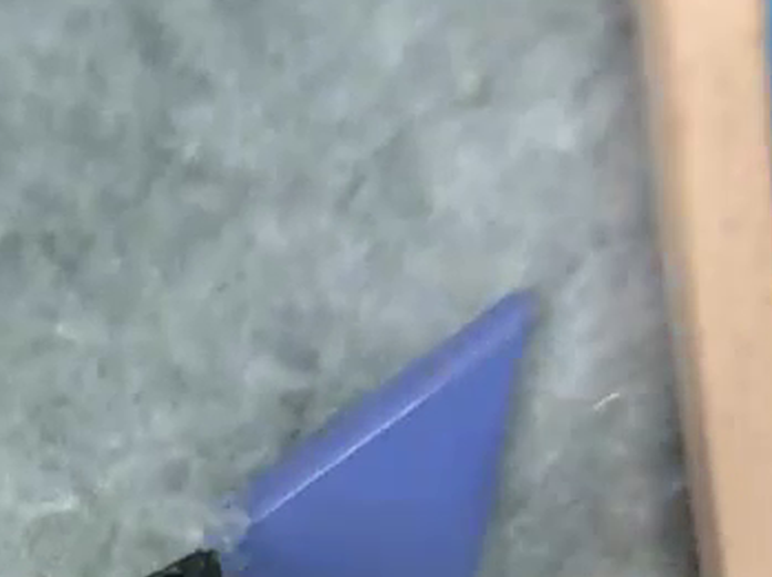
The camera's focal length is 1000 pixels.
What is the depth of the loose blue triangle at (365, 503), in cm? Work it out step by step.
Actual size ≈ 2.9 cm
Endpoints: (254, 478), (485, 530)
Size in pixels = √((485 - 254)² + (530 - 478)²) = 237 px
Depth = focal length × actual size / size in pixels = 1000 × 2.9 / 237 = 12.2 cm
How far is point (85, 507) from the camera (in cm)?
13.2
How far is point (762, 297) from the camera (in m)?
0.115
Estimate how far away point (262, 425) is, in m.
0.127
